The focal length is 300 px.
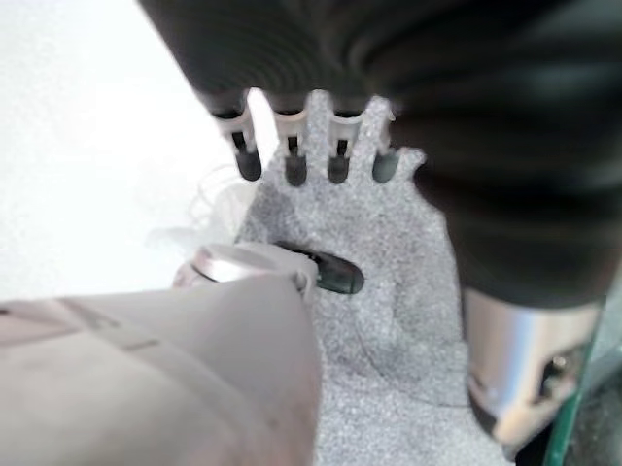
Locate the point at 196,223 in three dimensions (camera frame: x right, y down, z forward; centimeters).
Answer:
(-24.7, -5.5, 62.3)

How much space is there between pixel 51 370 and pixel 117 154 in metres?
0.66

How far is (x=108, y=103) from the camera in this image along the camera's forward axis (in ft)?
1.97

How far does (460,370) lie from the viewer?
0.67 metres

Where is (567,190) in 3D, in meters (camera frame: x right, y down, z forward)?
(0.043, -0.010, 0.052)

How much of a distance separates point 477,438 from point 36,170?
108.3 centimetres

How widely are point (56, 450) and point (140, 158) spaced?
25.97 inches

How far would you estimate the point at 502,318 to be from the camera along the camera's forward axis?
75 millimetres

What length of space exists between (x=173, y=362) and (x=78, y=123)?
27.82 inches

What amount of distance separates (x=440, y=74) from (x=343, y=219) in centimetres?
59.8

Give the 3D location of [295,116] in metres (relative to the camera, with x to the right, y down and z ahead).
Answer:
(-0.011, -0.066, 0.150)

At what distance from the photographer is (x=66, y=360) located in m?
0.09

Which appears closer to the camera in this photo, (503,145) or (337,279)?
(503,145)

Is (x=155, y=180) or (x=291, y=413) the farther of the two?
(x=155, y=180)

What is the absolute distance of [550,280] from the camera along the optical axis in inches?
2.48

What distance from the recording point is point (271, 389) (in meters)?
0.14

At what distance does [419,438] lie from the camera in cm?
67.0

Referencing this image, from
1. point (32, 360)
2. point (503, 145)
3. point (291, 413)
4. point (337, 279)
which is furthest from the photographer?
point (337, 279)

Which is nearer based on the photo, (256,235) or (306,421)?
(306,421)

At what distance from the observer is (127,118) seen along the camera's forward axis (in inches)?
23.74

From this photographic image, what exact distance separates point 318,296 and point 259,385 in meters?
0.51

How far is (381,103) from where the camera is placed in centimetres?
63.3

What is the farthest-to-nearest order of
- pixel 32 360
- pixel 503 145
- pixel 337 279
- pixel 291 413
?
pixel 337 279, pixel 291 413, pixel 32 360, pixel 503 145
